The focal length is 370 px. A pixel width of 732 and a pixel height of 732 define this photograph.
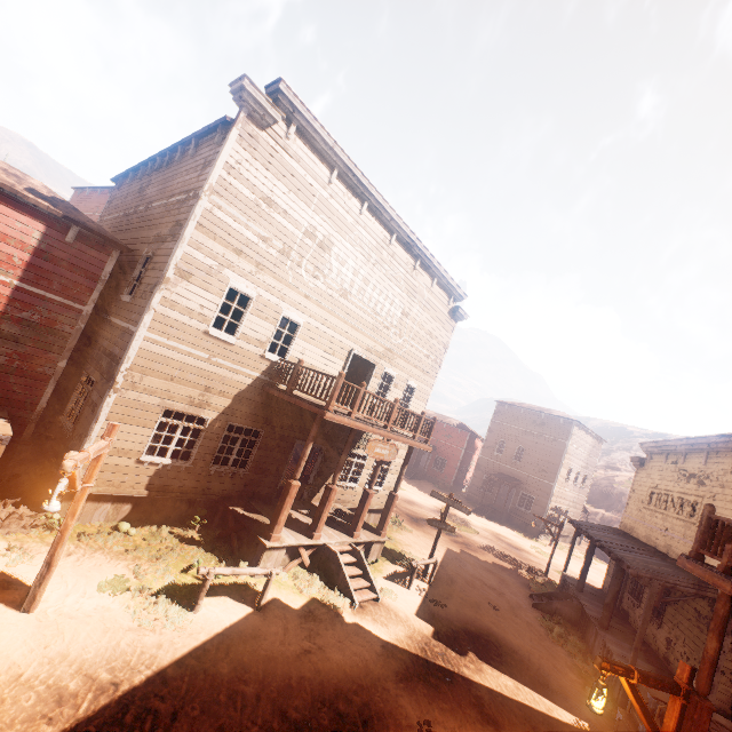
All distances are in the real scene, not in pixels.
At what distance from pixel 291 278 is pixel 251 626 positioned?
945 cm

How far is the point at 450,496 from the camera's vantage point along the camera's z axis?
14688mm

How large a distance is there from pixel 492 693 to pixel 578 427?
98.5 feet

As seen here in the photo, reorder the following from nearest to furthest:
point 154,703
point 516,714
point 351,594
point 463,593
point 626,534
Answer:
1. point 154,703
2. point 516,714
3. point 351,594
4. point 463,593
5. point 626,534

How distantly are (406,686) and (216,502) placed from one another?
7.18 meters

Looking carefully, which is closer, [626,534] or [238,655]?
[238,655]

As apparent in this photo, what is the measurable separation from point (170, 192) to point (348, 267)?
613 cm

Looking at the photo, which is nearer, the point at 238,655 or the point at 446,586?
the point at 238,655

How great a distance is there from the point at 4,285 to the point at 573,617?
22.5 meters

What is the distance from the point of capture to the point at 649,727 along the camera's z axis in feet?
18.6

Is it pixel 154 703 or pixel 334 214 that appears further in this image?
pixel 334 214

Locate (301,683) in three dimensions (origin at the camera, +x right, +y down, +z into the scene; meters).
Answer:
(-1.23, 6.04, 6.96)

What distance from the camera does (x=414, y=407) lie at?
1886 centimetres

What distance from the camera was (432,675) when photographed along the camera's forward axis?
8.70 meters

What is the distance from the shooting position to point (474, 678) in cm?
918

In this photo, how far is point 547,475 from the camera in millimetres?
33438

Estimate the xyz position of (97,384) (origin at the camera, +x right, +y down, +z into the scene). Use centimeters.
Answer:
(-713, 50, 973)

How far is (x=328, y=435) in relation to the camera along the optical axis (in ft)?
48.4

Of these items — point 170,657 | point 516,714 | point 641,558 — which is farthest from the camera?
point 641,558

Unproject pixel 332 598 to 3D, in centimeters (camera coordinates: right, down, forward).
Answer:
(-92, 633, 996)

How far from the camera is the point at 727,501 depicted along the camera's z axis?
464 inches

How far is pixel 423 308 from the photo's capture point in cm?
1767

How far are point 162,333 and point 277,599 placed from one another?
743 cm
